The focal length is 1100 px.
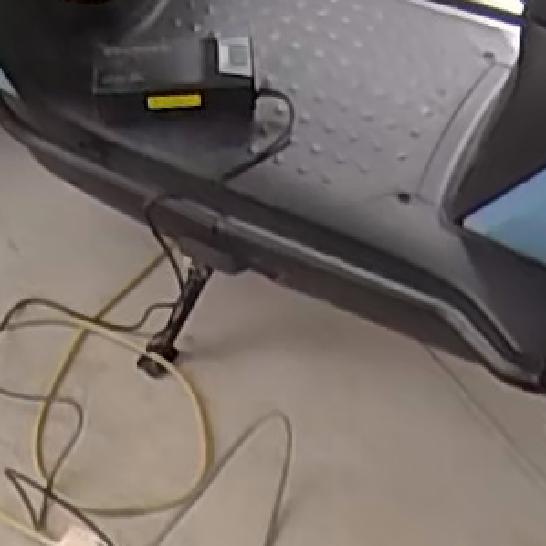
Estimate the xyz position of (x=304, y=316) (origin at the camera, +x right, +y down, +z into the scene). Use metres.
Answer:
(0.035, 0.050, 1.298)

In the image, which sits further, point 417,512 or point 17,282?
point 17,282

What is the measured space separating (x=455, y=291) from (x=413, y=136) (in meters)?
0.193

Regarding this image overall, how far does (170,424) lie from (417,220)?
1.206 feet

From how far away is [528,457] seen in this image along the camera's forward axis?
1243mm

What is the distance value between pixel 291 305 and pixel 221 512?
10.89 inches

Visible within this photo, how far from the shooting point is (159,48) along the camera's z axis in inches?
45.35

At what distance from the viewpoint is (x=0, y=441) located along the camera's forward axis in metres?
1.216

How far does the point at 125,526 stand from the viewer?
3.752ft

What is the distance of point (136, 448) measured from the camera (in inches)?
47.34

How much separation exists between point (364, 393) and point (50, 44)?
51.7 centimetres

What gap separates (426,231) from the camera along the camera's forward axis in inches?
42.29

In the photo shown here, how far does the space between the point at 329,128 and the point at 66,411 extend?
16.52 inches

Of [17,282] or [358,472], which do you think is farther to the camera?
[17,282]

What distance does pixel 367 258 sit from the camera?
1.055 m

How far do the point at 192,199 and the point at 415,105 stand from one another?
0.258 meters

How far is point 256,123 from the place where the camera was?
3.740ft

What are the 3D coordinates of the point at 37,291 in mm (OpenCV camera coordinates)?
(-288, 23, 1326)

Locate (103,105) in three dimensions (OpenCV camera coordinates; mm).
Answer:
(-178, -177, 1133)

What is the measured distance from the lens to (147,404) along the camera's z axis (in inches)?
49.06

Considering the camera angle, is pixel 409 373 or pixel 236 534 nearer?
pixel 236 534
